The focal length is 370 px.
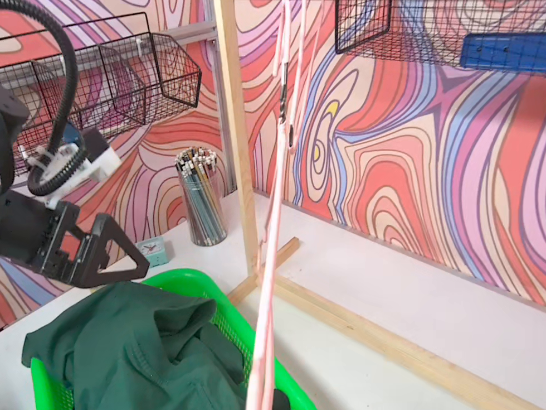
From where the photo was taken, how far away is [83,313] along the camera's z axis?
486 millimetres

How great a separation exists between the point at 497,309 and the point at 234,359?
0.46m

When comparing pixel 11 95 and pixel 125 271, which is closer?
pixel 11 95

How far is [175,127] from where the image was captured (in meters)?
0.91

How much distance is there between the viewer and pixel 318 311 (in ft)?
2.03

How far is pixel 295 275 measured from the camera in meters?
0.72

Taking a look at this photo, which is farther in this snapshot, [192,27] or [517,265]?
[192,27]

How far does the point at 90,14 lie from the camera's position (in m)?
0.70

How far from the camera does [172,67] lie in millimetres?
821

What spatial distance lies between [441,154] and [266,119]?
419mm

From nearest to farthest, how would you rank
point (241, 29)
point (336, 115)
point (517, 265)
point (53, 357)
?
point (53, 357)
point (517, 265)
point (336, 115)
point (241, 29)

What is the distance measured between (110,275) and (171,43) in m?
0.59

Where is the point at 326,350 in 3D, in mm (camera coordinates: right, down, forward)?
(82, 214, 575)

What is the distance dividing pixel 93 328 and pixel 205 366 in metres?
0.17

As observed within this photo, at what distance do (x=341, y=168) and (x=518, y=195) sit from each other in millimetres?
335

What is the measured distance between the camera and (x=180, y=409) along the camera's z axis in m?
0.34

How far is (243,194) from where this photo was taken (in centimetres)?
60.1

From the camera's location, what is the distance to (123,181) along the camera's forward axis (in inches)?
33.02

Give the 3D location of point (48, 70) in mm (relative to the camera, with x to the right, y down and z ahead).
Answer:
(-386, -212, 643)

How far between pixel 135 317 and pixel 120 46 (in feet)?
1.66

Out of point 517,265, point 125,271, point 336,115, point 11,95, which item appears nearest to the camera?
point 11,95

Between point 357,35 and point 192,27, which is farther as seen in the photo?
point 192,27

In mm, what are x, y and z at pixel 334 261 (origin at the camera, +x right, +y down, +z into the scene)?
(121, 108, 752)
